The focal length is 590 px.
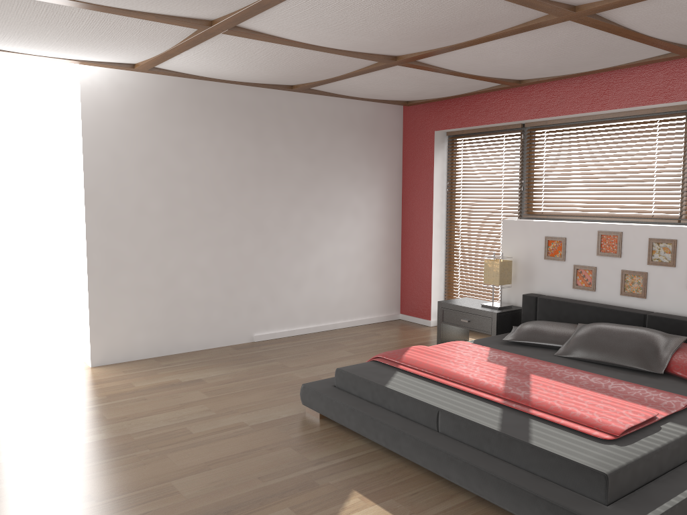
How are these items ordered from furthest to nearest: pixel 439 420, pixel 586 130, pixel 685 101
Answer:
pixel 586 130 > pixel 685 101 > pixel 439 420

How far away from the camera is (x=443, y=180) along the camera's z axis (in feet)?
21.1

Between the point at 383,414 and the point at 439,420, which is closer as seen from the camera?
the point at 439,420

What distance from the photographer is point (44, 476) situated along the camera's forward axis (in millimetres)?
2979

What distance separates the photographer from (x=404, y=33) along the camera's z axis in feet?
11.0

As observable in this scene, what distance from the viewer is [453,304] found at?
5.49 m

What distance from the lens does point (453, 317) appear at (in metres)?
5.49

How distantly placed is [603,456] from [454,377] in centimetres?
108

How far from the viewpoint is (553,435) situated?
2743mm

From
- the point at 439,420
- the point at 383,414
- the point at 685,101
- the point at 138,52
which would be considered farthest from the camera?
the point at 685,101

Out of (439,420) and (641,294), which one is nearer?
(439,420)

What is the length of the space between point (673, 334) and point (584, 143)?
76.6 inches

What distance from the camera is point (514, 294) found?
17.9 ft

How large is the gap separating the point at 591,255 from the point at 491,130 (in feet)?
5.64

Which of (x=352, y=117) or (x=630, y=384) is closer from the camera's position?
(x=630, y=384)

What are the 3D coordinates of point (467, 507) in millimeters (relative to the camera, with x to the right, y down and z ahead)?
(561, 1135, 2695)

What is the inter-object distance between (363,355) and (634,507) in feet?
10.1

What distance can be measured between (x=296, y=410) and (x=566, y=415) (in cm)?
174

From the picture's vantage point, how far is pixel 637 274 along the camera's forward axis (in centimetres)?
452

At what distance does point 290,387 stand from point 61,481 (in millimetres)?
1770

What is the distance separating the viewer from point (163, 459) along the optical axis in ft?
10.4

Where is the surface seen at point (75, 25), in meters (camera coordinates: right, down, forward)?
(-1.48, -1.28, 3.30)

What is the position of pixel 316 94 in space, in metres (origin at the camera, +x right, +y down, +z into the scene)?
(-0.27, -1.63, 5.96)
